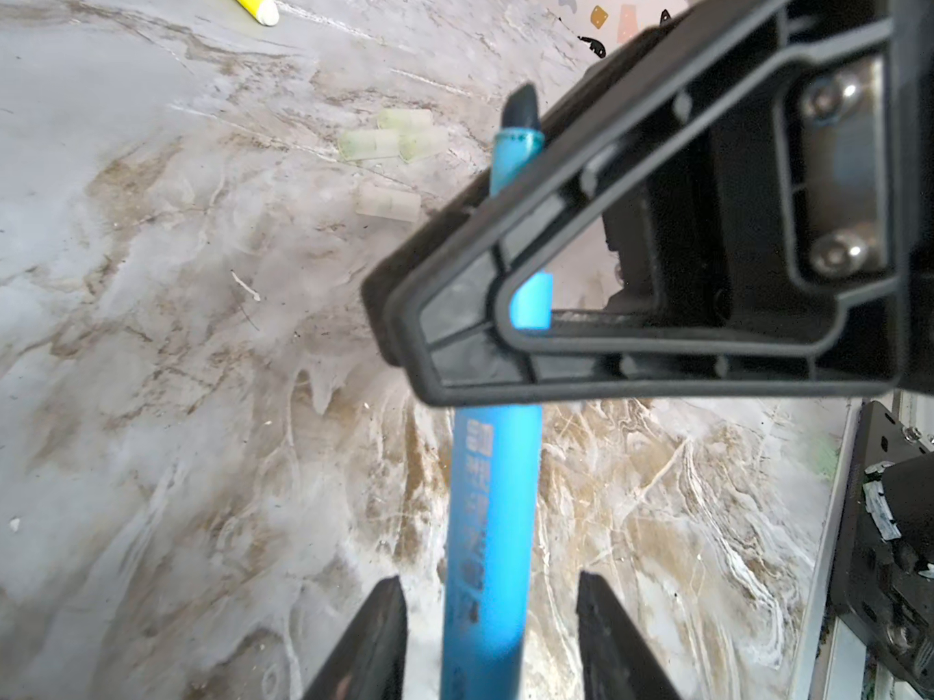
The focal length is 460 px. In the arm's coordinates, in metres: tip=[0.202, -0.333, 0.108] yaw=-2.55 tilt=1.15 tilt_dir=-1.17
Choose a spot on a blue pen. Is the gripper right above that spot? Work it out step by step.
Blue pen: pixel (497, 432)
Where the gripper would land: (492, 611)
Error right in the image: about -0.014 m
Error up in the image: about 0.018 m
Image right, in the arm's axes = (cos(yaw), sin(yaw)) = (cos(-2.55), sin(-2.55)) = (-0.830, -0.558)
Image up, in the arm's axes = (-sin(yaw), cos(yaw)) = (0.558, -0.830)
Move = error right * image right + error up * image up = -0.014 * (-0.830, -0.558) + 0.018 * (0.558, -0.830) = (0.022, -0.007) m
New position = tip + move = (0.202, -0.333) + (0.022, -0.007) = (0.224, -0.340) m
Length of the move = sqrt(0.022^2 + (-0.007)^2) = 0.023 m
Lined up (within 0.02 m)? 0.023 >= 0.02, so no
